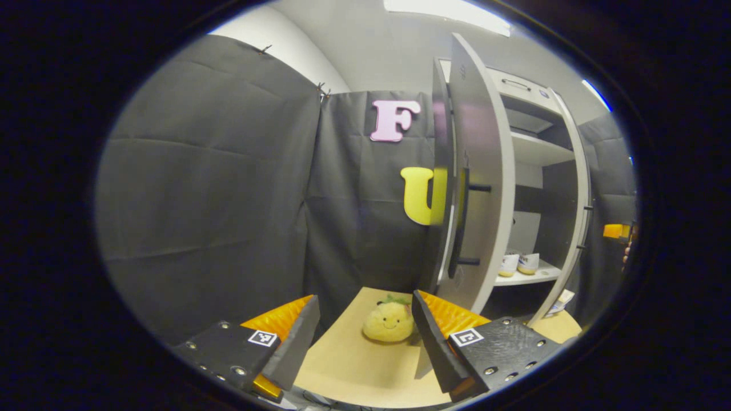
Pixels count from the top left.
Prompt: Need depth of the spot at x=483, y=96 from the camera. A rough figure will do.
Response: 17 cm

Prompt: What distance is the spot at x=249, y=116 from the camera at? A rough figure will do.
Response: 56 cm

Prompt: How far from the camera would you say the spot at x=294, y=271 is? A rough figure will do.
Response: 85 cm

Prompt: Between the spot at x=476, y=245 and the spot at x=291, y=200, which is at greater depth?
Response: the spot at x=291, y=200

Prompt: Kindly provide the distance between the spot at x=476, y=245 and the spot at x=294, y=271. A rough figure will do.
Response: 89 cm

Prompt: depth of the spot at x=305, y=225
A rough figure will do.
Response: 96 cm

